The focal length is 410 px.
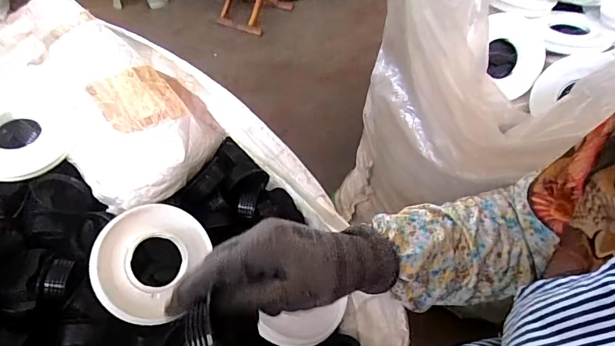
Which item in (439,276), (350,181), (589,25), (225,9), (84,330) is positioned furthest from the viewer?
(225,9)

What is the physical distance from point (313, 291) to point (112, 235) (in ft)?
0.85

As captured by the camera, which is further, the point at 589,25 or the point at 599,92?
the point at 589,25

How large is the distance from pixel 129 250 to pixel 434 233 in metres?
0.32

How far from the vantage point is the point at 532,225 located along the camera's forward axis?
362 millimetres

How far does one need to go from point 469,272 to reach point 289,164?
0.705 ft

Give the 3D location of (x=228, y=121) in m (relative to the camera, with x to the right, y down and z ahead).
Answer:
(-0.095, -0.062, 0.496)

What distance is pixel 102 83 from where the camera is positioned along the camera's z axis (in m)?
0.48

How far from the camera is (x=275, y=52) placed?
1935mm

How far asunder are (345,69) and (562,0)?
0.99 m

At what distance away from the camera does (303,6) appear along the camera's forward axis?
1987 mm

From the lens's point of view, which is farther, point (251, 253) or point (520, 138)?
point (520, 138)

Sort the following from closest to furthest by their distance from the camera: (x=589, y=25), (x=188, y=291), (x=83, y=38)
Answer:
(x=188, y=291), (x=83, y=38), (x=589, y=25)

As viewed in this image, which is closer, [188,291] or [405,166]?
[188,291]

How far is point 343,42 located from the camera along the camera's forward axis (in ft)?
5.20

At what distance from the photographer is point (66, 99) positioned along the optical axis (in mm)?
517

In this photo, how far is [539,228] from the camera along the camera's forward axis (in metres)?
0.36

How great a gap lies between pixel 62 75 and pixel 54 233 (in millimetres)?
194

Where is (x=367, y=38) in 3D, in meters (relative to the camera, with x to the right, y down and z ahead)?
(0.231, -0.517, 1.585)

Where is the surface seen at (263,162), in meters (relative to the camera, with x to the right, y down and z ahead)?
(-0.051, -0.012, 0.476)

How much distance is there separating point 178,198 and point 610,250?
44.6cm

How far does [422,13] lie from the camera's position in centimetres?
45.9

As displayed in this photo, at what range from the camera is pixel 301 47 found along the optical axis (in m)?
1.95
